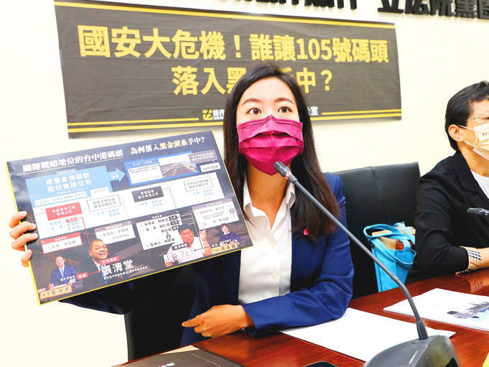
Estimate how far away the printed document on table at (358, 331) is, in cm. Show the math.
Edge pixels: (282, 331), (416, 337)
True span ~ 30.0 cm
Span in pixels = sqrt((416 - 282)**2 + (337 - 331)**2) = 134 px
Focal length ~ 460 px
Depth = focal length * true span / span in pixels = 460 * 30.0 / 134 = 103.0 cm
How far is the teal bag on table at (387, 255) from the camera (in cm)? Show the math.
Edge pixels: (383, 223), (383, 291)
True span ~ 27.6 cm
Span in pixels = 291 - 223 = 68 px
Depth = focal length * true span / span in pixels = 460 * 27.6 / 68 = 186.7 cm
